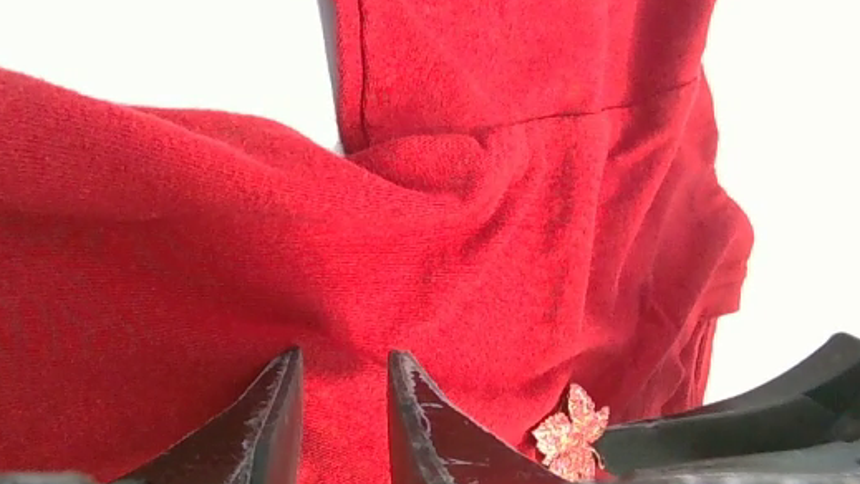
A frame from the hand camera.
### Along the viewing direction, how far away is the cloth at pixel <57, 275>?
about 11.2 cm

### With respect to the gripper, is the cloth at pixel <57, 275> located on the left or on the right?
left

